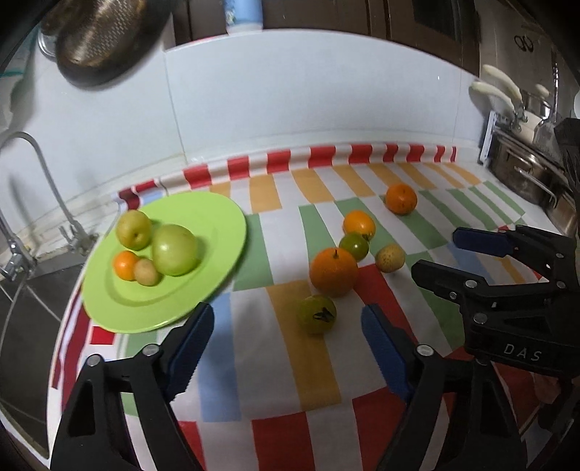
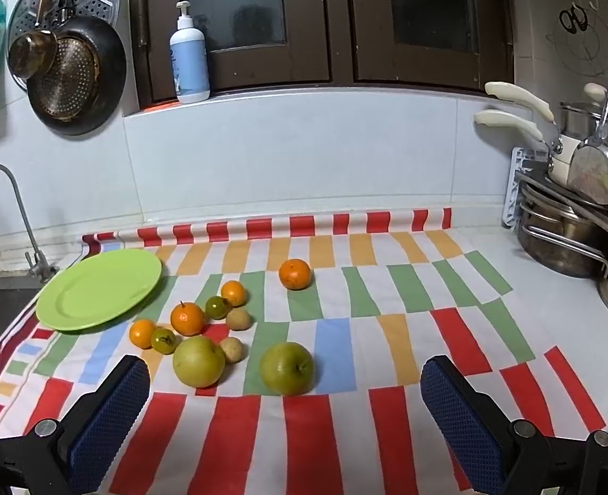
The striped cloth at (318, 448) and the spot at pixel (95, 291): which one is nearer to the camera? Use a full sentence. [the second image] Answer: Looking at the striped cloth at (318, 448) and the spot at pixel (95, 291), what sits nearer the lens is the striped cloth at (318, 448).
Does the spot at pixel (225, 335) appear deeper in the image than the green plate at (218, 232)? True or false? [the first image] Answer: False
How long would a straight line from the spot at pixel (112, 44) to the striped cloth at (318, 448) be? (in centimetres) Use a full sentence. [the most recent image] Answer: As the crow flies, the spot at pixel (112, 44) to the striped cloth at (318, 448) is 61.9 centimetres.
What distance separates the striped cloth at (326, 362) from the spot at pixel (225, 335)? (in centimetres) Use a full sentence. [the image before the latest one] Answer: The striped cloth at (326, 362) and the spot at pixel (225, 335) sit about 8.1 centimetres from each other.
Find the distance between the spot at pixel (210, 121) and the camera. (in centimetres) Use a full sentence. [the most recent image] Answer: Along the camera's viewing axis, the spot at pixel (210, 121) is 50.5 centimetres out.
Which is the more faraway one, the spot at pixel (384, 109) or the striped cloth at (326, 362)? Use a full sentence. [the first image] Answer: Of the spot at pixel (384, 109) and the striped cloth at (326, 362), the one with the larger depth is the spot at pixel (384, 109).
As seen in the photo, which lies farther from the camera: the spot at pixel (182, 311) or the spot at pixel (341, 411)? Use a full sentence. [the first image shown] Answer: Depth comparison of the spot at pixel (182, 311) and the spot at pixel (341, 411): the farther is the spot at pixel (182, 311).
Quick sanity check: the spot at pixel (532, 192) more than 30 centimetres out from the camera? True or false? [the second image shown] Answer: True
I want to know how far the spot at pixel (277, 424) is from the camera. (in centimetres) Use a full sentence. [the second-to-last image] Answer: The spot at pixel (277, 424) is at a depth of 11.0 centimetres.
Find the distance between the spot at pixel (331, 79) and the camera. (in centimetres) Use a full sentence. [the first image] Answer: The distance between the camera and the spot at pixel (331, 79) comes out to 28.4 centimetres.
